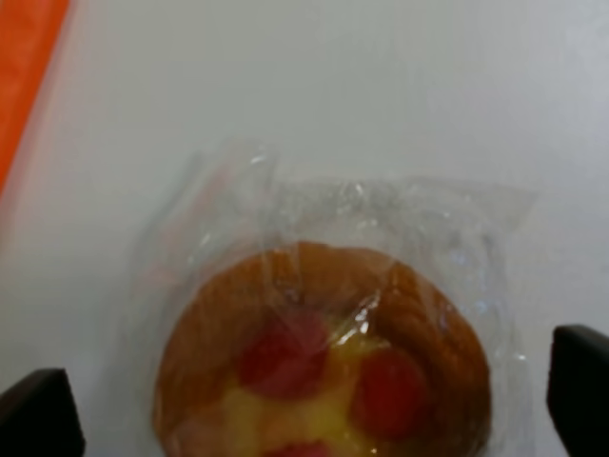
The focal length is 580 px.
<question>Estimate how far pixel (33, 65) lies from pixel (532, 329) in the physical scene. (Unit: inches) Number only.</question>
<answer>5.5</answer>
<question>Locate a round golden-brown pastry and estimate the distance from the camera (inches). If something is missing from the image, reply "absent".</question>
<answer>(324, 372), 4.6 in</answer>
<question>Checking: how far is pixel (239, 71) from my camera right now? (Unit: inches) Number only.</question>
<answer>5.9</answer>
